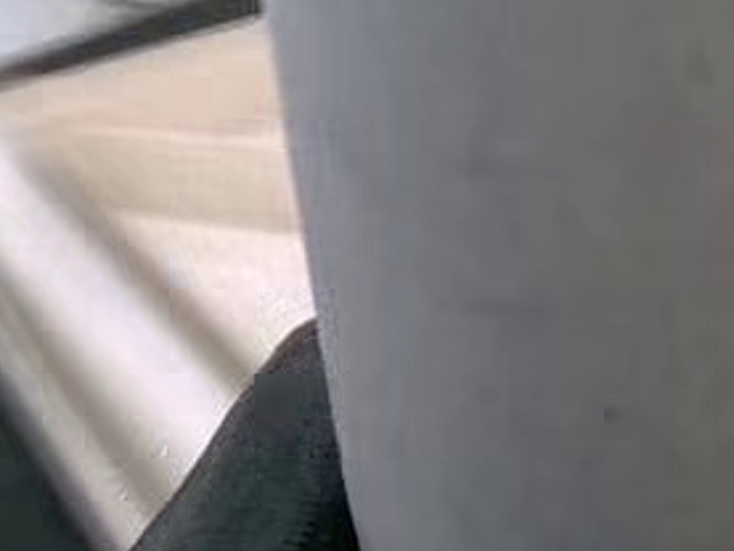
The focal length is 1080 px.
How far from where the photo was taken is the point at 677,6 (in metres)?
0.047

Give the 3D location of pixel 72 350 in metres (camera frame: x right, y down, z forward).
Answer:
(-0.073, 0.018, 0.282)

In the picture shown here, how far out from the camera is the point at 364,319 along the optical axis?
2.26 inches

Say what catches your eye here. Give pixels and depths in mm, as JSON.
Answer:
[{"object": "leg", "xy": [616, 221], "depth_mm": 50}]

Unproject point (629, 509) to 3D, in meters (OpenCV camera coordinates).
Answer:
(0.013, 0.012, 0.054)

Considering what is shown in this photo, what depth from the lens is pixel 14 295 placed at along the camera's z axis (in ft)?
1.032

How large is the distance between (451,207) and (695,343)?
0.013 metres

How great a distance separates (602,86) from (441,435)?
2.0 cm

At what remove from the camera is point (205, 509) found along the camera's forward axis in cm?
6.7

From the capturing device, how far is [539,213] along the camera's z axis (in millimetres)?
51

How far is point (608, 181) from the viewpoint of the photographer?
4.9 centimetres

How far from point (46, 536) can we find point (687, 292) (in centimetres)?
26.3

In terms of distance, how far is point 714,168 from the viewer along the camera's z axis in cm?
4.9

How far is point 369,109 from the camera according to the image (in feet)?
0.175

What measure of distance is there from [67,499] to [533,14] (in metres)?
0.271
